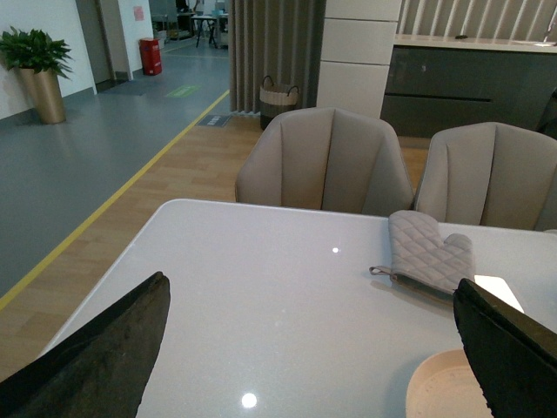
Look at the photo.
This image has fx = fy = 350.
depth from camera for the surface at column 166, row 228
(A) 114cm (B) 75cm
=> B
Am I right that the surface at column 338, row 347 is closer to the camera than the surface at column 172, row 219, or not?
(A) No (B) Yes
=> B
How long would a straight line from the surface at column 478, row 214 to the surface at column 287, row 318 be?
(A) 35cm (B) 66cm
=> B
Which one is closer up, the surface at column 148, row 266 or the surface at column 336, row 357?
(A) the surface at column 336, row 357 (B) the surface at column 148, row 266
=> A
